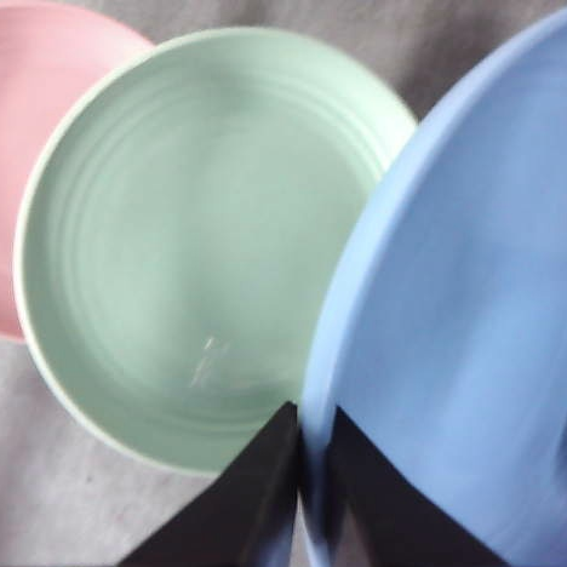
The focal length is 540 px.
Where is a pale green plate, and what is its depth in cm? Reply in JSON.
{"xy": [196, 194], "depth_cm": 25.3}
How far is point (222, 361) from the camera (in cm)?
27.1
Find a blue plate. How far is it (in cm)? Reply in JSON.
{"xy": [500, 332], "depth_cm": 17.0}
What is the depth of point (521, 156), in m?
0.142
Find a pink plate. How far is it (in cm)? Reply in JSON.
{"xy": [0, 69], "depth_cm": 31.7}
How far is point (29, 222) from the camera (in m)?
0.205
